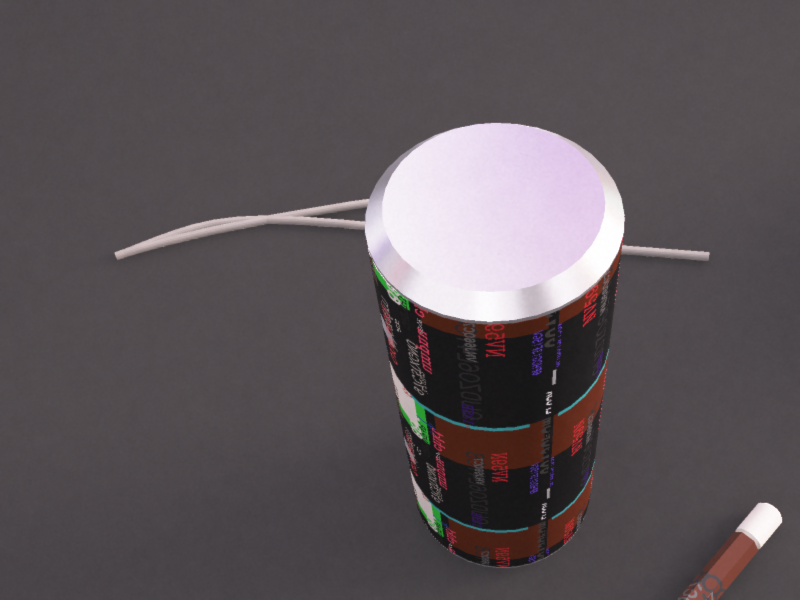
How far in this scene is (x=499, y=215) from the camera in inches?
8.14

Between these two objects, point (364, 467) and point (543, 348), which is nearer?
point (543, 348)

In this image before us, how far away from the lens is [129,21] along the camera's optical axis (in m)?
0.468

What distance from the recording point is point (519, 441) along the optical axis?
0.236m

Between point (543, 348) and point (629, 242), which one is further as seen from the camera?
point (629, 242)

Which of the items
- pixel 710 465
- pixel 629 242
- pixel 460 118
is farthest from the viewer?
pixel 460 118

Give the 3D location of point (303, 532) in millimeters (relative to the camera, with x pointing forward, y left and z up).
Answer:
(315, 29, -71)

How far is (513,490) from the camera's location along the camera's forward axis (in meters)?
0.257

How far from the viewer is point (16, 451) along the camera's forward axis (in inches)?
13.44

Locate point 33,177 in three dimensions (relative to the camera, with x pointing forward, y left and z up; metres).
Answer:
(0.416, 0.147, 0.049)

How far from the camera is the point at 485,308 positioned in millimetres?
197

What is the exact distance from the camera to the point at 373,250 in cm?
20.9

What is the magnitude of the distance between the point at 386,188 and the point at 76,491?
0.176 meters

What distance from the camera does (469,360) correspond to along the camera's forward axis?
0.687ft

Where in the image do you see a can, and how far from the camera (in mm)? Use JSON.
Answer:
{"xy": [498, 330], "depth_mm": 199}

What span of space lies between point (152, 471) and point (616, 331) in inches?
6.28

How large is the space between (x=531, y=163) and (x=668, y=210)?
0.576 ft

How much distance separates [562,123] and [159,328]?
173 millimetres
